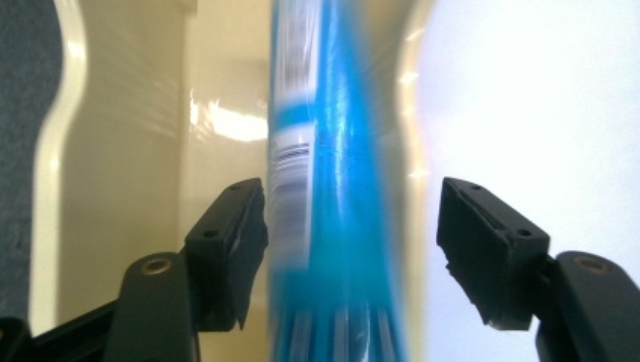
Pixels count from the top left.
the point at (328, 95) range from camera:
3.8 in.
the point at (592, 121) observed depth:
13.7 in.
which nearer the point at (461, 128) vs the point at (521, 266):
The point at (521, 266).
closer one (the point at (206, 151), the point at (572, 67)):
The point at (206, 151).
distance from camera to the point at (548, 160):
13.5 in.
